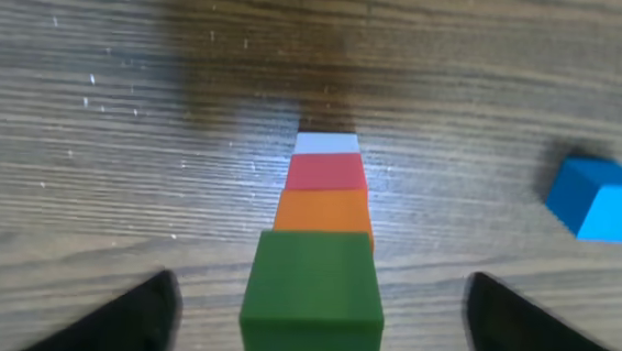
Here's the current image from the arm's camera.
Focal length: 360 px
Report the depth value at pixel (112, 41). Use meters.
Around 0.144 m
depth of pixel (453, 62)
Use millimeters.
Around 142 mm
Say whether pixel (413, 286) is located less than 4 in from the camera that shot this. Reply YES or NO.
NO
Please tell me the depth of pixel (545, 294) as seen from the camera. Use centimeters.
Around 19.5 cm
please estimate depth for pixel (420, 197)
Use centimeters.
Around 17.0 cm
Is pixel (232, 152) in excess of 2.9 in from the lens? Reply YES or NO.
YES
